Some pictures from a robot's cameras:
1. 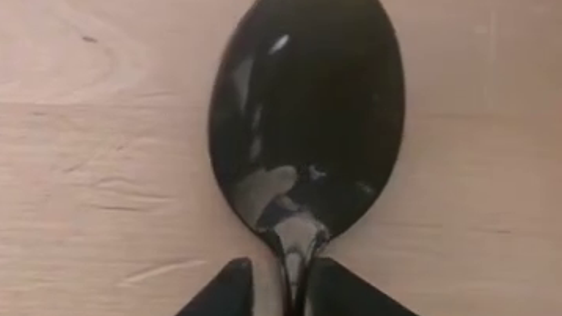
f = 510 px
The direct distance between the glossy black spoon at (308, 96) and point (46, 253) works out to 6.5 cm.
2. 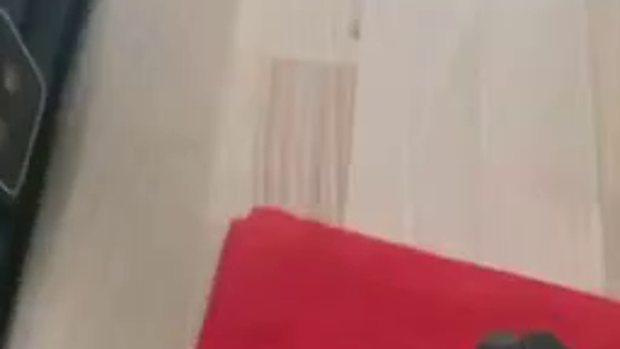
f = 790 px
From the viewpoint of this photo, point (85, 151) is 27.4 cm away.
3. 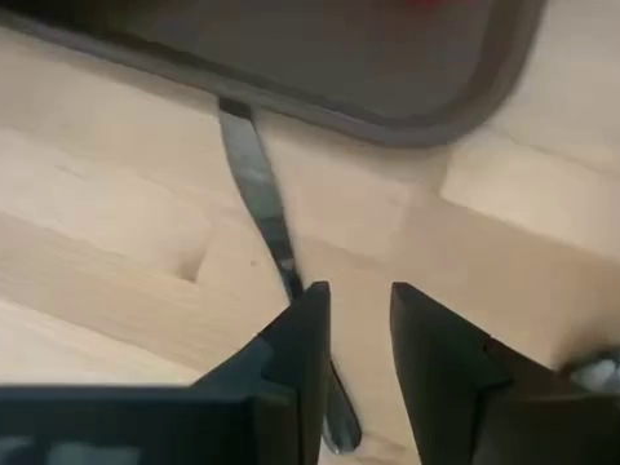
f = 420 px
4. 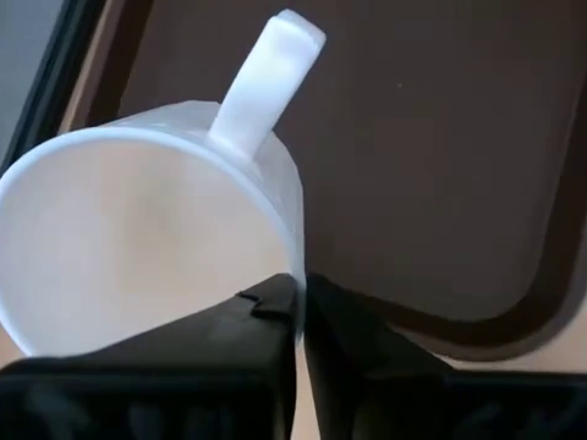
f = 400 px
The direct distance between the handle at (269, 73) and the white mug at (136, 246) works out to 7.9 cm.
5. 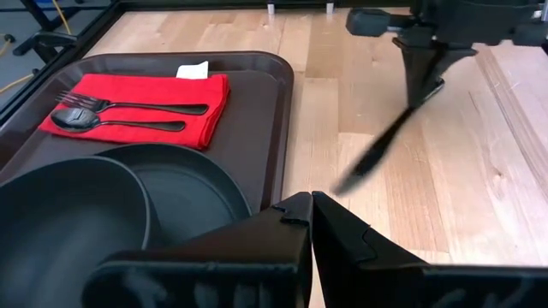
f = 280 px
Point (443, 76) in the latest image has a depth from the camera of 36.2 cm.
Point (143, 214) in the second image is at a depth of 26.4 cm.
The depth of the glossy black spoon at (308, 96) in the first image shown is 9.6 cm.
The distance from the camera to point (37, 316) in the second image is 24.6 cm.
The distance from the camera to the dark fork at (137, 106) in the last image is 35.7 cm.
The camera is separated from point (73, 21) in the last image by 238.2 cm.
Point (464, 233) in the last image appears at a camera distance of 23.7 cm.
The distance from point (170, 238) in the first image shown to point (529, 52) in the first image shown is 8.6 cm.
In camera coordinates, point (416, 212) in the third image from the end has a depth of 23.9 cm.
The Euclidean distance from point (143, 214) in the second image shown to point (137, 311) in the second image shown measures 3.3 cm.
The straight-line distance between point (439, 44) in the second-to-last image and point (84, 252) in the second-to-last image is 26.9 cm.
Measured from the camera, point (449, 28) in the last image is 24.0 cm away.
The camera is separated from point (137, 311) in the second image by 24.8 cm.
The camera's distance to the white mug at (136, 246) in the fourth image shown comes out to 13.7 cm.
